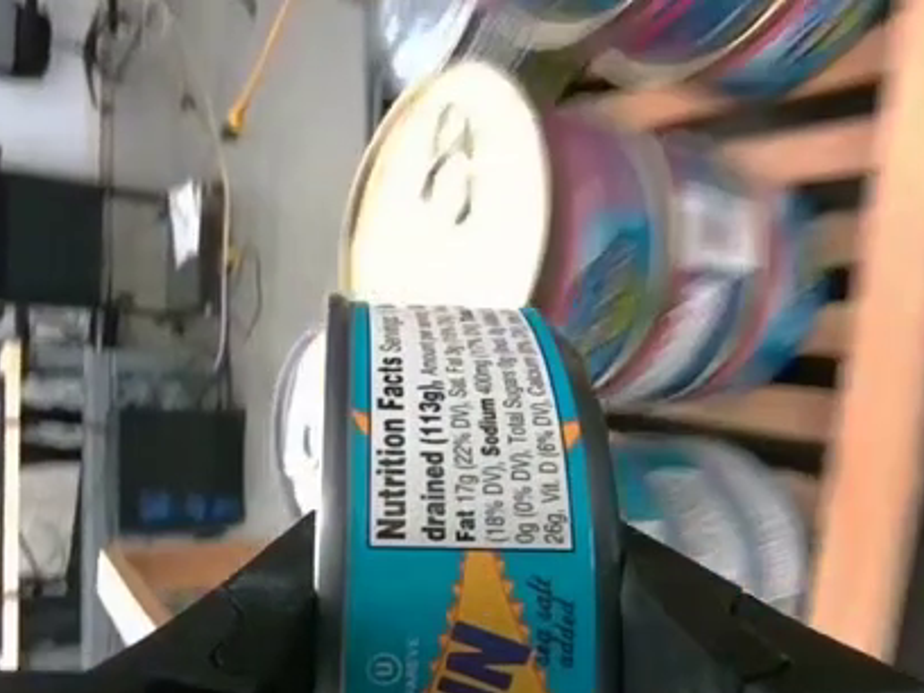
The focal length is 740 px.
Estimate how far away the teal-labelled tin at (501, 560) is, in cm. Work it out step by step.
Real span ≈ 2.7 cm
Endpoints: (343, 559), (599, 562)
Span in pixels = √((599 - 343)² + (562 - 559)²) = 256 px
Depth = focal length × real span / span in pixels = 740 × 2.7 / 256 = 7.8 cm
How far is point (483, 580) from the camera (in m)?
0.075
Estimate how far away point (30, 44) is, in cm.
414.2
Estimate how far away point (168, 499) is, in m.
2.735
